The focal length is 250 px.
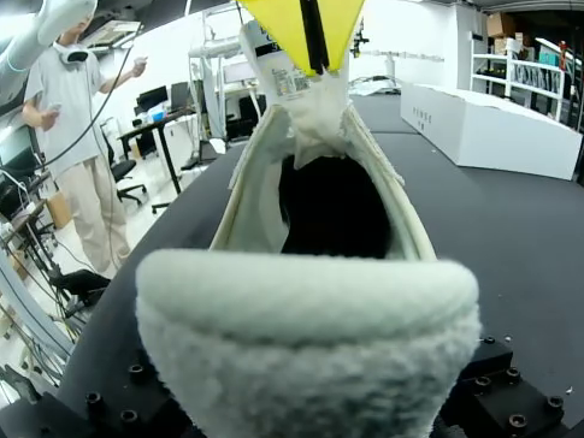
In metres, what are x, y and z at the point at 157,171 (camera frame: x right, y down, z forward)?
(-1.829, -0.656, 3.060)

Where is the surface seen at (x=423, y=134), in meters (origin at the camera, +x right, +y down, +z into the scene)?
(0.260, -0.179, 0.449)

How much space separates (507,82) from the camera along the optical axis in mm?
2313

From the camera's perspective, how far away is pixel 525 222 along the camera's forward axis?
7.27 inches

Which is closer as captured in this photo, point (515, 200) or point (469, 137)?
point (515, 200)

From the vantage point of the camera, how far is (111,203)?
111.0cm

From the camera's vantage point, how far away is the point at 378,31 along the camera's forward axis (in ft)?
10.550

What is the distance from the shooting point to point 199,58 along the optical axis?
5.026ft

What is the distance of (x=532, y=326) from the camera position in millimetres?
97

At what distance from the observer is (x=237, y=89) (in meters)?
3.829

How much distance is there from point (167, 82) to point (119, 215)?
3730mm

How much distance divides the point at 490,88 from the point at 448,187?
4.976m

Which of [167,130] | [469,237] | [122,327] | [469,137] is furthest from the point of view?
[167,130]

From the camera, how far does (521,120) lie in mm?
241

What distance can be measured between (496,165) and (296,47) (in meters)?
0.384

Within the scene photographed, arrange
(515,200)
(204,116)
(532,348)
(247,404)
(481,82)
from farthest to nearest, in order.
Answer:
(481,82)
(204,116)
(515,200)
(532,348)
(247,404)

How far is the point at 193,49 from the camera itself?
4.718ft

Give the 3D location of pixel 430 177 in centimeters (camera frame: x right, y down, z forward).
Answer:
(17.3, -5.6, 28.6)

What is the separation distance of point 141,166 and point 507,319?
4.261 m

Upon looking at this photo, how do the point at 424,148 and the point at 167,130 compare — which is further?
the point at 167,130

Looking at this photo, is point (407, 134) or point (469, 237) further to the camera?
point (407, 134)

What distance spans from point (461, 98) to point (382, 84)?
1.087 meters

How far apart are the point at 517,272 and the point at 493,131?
0.242 m
